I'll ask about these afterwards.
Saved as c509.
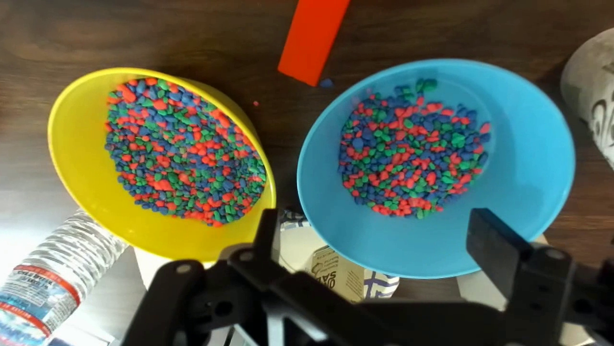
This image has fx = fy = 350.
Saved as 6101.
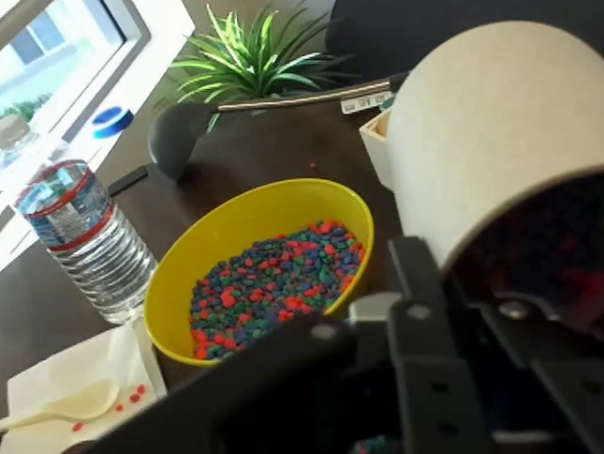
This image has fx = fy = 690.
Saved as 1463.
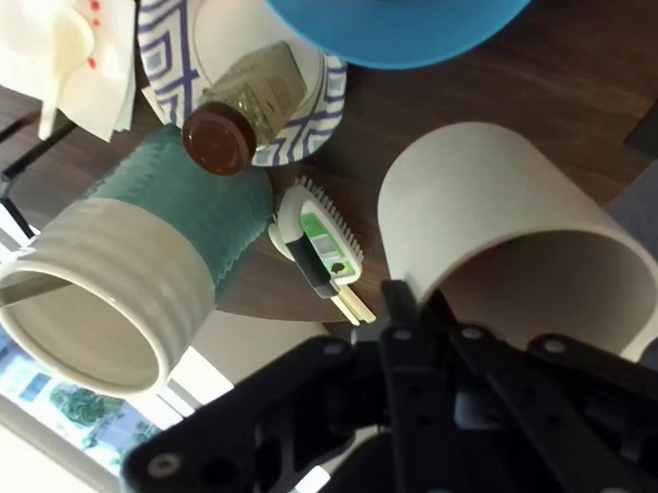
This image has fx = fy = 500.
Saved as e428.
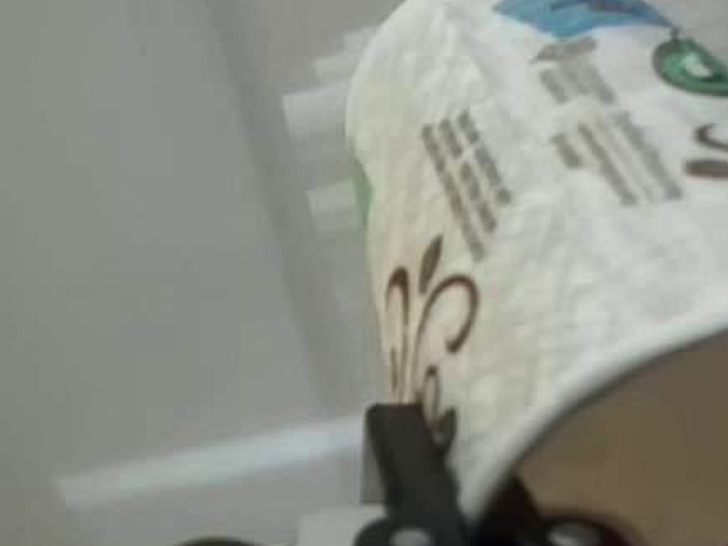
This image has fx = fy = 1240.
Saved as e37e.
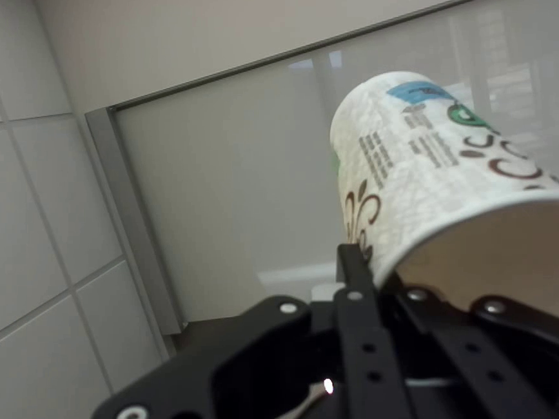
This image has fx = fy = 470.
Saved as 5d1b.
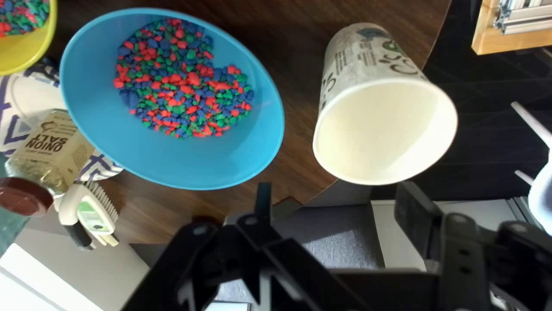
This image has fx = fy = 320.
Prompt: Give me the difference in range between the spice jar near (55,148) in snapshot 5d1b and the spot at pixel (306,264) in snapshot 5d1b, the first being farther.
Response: Just about 21.6 cm.

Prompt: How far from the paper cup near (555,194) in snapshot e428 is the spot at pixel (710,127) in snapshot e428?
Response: About 2.2 cm apart.

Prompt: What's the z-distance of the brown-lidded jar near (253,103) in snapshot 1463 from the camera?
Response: The camera is 31.8 cm from the brown-lidded jar near (253,103) in snapshot 1463.

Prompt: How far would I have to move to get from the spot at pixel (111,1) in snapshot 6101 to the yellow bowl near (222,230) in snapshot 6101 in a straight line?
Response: roughly 131.7 cm

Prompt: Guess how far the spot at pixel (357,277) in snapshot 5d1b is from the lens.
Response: That's 9.2 cm.

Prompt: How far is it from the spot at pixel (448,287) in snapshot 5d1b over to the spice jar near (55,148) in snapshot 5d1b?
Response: I get 34.6 cm.

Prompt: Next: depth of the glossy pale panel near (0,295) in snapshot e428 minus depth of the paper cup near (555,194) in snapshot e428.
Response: Close to 128.8 cm.

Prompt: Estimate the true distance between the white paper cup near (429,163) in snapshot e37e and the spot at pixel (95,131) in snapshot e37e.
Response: Just about 157.2 cm.

